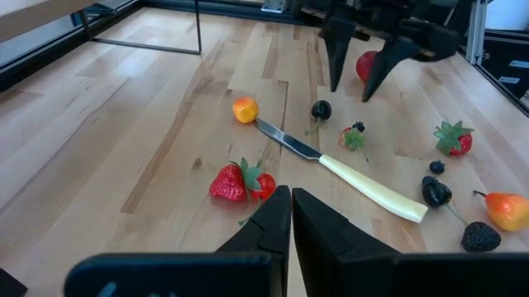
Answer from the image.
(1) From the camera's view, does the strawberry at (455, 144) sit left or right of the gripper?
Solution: Right
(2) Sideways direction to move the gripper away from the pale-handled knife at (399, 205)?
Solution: Left
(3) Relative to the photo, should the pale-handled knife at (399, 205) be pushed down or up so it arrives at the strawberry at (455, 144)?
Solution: Up
